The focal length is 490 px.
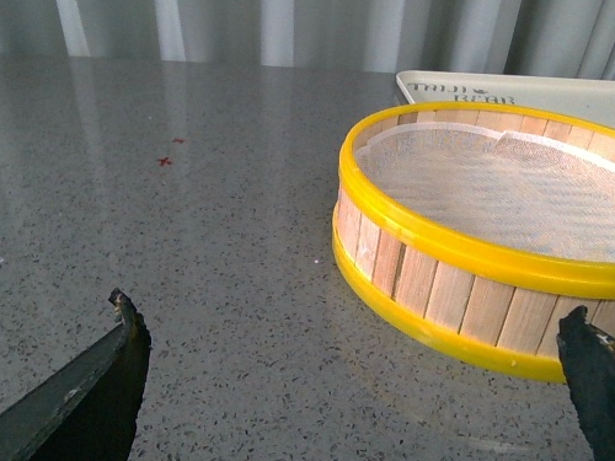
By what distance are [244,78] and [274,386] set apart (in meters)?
0.518

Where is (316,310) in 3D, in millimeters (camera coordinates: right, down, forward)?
(5, 44, 271)

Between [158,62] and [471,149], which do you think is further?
[158,62]

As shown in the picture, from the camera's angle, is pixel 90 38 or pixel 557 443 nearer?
pixel 557 443

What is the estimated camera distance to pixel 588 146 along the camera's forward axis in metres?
0.363

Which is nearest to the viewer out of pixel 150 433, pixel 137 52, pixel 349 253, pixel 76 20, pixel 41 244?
pixel 150 433

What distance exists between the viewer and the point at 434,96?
0.636 metres

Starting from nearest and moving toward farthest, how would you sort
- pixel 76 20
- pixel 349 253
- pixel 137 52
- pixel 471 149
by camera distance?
pixel 349 253 → pixel 471 149 → pixel 76 20 → pixel 137 52

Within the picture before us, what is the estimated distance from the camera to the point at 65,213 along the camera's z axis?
34.3 centimetres

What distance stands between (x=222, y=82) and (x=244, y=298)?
0.428 metres

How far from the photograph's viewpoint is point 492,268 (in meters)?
0.212

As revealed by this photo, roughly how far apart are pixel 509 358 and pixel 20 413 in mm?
215

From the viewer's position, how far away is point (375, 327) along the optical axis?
0.858ft

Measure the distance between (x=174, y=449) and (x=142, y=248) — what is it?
14.8 centimetres

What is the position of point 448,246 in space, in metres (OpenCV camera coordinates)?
(0.063, 0.007, 0.221)

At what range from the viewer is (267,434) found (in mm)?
204

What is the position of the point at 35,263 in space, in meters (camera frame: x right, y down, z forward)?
(-0.164, 0.020, 0.294)

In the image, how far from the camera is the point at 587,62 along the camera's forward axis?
70.1 centimetres

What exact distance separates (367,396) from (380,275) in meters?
0.064

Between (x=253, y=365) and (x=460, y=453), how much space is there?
0.324 feet

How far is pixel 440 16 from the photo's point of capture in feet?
2.287

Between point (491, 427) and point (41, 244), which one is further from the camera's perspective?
point (41, 244)

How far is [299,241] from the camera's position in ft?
1.071
